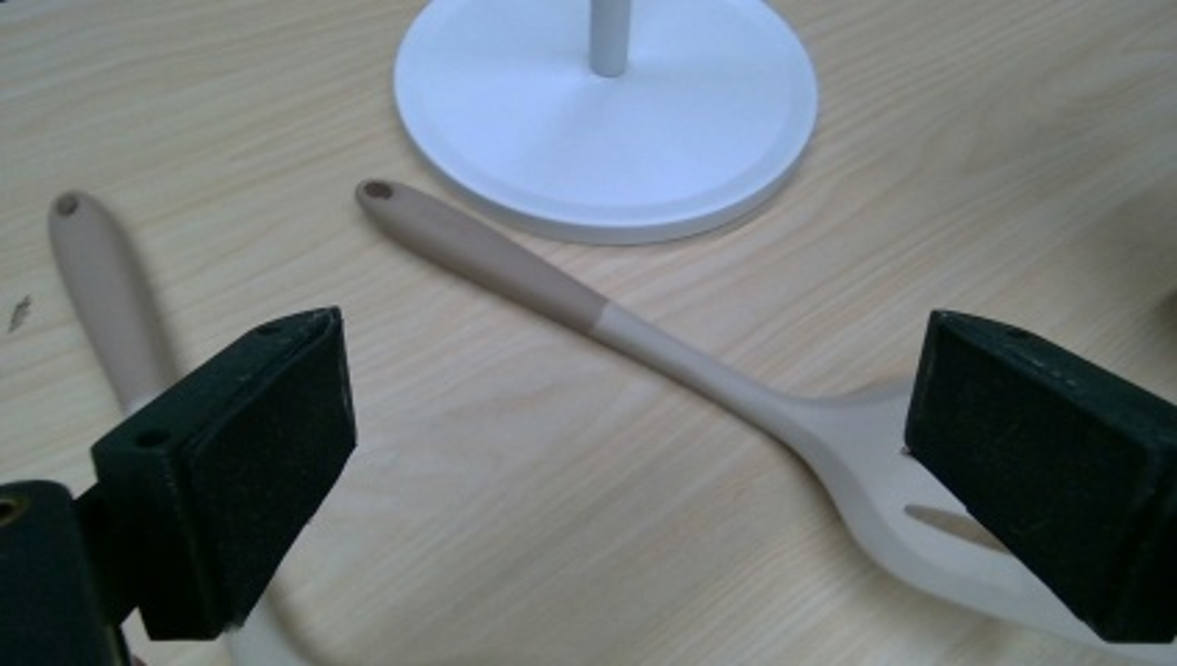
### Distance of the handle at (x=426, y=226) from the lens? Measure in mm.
242 mm.

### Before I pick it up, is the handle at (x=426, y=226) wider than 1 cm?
Yes.

